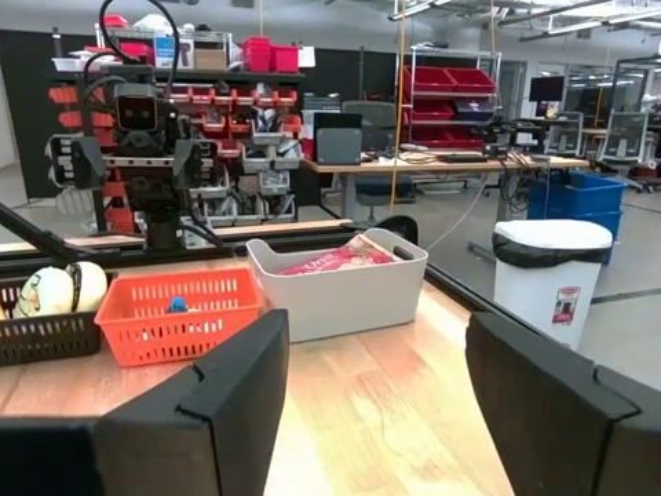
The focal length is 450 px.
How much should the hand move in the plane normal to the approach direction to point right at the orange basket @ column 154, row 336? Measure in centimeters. 17.7cm left and 16.5cm down.
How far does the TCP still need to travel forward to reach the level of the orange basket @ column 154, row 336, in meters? Around 0.262m.
